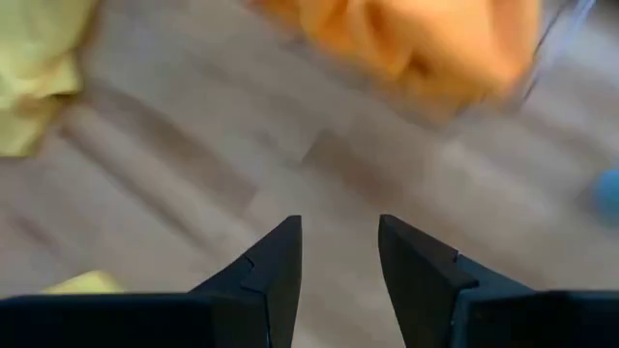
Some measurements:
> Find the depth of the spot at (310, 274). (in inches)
I'd estimate 11.6 in.
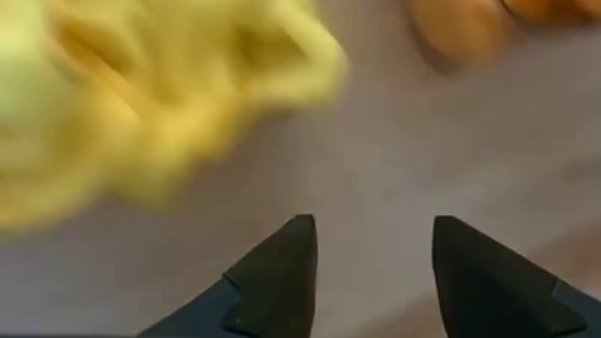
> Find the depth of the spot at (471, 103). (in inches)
I'd estimate 12.7 in.
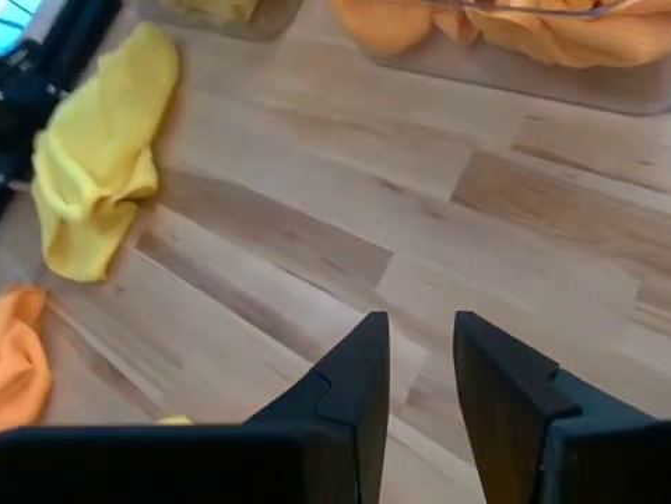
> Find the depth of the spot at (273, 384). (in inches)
I'd estimate 12.3 in.
